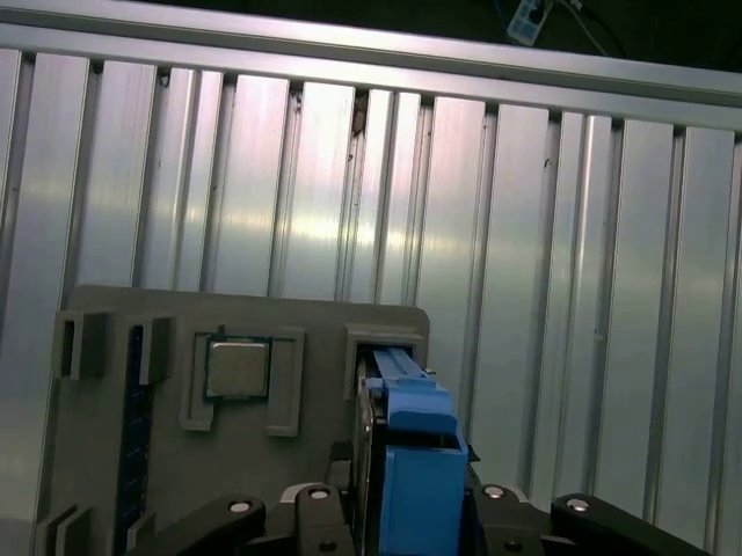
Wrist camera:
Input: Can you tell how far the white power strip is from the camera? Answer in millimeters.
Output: 1123 millimetres
